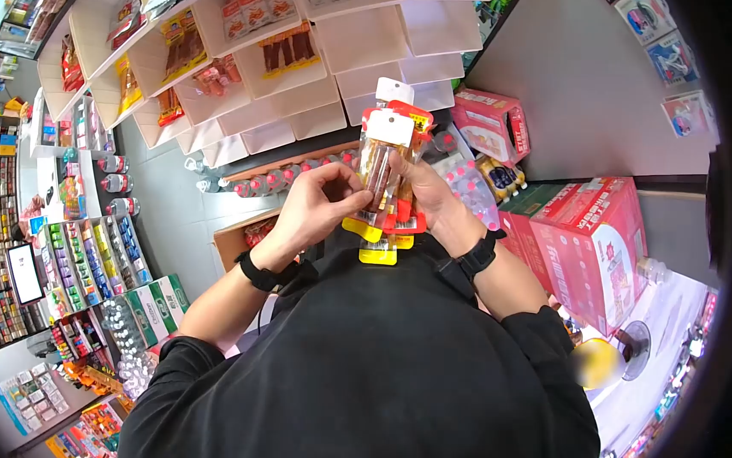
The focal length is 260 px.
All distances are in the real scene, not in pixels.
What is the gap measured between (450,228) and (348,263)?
0.162 meters

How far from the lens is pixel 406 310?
30.0cm

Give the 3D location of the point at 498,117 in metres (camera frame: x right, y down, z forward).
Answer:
(0.493, -0.384, 0.796)

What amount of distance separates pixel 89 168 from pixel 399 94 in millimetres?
2014

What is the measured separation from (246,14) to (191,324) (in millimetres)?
663

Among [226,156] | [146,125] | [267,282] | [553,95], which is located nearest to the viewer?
[267,282]

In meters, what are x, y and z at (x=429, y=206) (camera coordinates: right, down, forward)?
(0.090, -0.031, 0.359)

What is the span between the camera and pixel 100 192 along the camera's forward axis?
3.869 feet

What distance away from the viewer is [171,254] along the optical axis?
145.8 cm

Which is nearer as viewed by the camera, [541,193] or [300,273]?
[300,273]

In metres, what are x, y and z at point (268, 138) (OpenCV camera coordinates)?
(-0.385, -0.364, 0.956)

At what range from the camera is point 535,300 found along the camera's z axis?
1.062 ft

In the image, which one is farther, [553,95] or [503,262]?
[553,95]

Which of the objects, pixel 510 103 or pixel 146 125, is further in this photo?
pixel 510 103

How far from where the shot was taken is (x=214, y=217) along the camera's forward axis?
1428 mm

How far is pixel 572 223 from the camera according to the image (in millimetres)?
547

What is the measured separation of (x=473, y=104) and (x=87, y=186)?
2238 mm

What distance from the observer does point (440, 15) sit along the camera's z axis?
0.624m

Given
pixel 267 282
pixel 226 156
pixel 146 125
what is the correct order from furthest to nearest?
1. pixel 226 156
2. pixel 146 125
3. pixel 267 282

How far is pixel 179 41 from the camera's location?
0.437m

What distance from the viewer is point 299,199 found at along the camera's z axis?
1.018 ft

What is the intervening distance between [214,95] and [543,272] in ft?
4.571

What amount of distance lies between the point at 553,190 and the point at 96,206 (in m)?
2.533
